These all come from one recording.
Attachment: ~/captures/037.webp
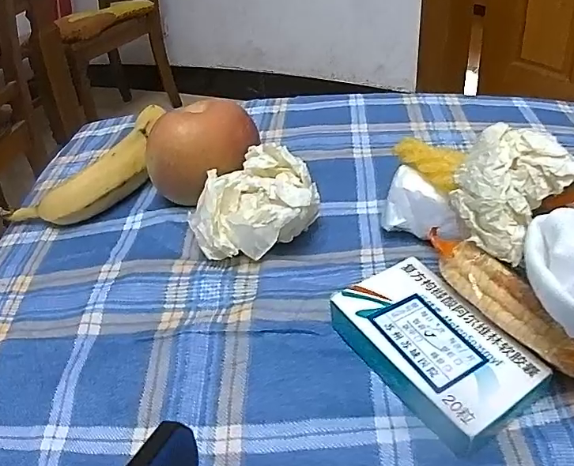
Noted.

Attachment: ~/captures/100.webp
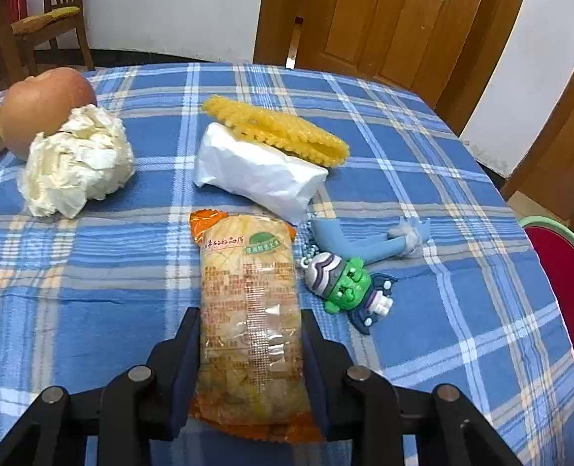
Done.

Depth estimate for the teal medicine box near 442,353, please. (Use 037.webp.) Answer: The depth is 7.1 inches.
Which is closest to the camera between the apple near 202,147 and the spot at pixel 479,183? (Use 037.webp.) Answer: The spot at pixel 479,183 is nearer the lens.
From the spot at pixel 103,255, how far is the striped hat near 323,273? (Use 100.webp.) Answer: My estimate is 4.3 inches.
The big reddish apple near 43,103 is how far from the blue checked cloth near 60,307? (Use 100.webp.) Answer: approx 4.8 inches
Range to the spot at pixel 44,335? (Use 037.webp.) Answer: Around 9.5 inches.
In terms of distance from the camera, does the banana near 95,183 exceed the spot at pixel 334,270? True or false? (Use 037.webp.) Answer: True
